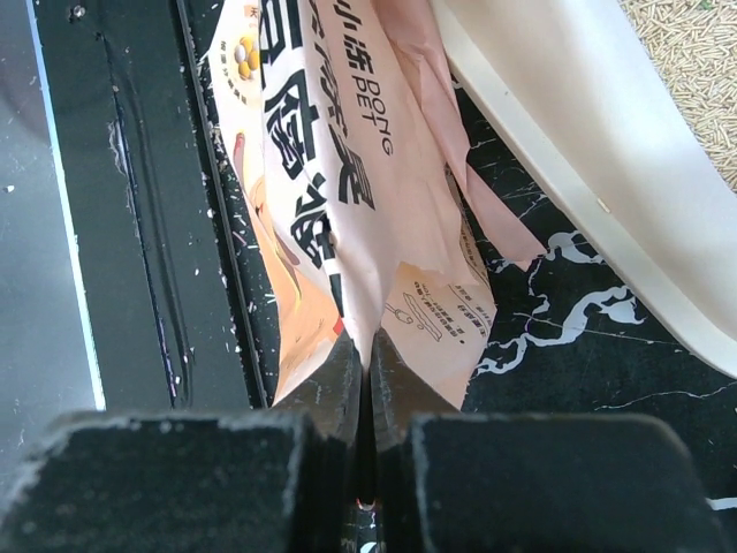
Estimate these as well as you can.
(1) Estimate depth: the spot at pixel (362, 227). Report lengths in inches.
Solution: 4.8
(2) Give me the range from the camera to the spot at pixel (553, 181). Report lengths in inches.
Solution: 7.5
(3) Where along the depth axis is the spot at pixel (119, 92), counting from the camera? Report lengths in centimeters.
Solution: 34.8
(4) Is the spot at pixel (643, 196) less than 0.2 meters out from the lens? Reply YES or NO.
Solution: YES.
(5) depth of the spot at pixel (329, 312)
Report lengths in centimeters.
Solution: 17.9
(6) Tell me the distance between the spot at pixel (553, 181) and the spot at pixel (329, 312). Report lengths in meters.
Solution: 0.109
